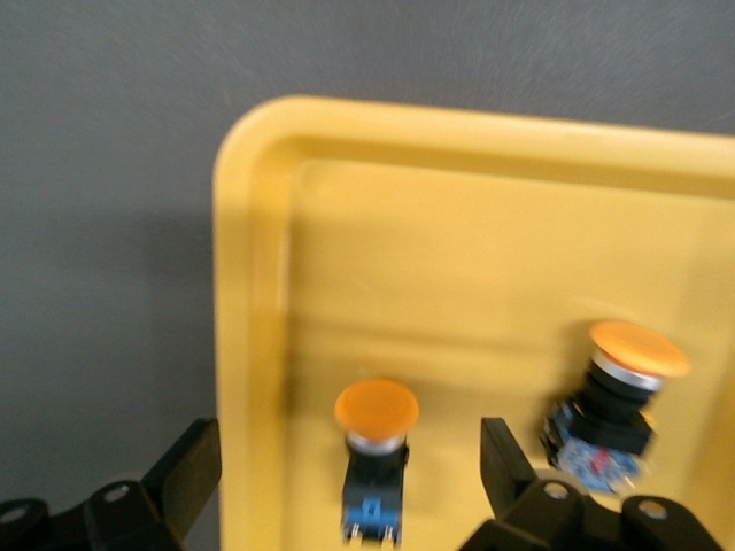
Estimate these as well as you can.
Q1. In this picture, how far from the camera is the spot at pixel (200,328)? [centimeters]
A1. 24

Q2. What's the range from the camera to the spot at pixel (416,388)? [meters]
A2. 0.23

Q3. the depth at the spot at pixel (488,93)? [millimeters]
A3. 189

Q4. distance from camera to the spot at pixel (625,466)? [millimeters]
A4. 200

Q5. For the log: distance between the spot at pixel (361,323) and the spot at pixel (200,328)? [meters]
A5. 0.09

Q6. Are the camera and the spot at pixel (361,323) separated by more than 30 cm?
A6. nope

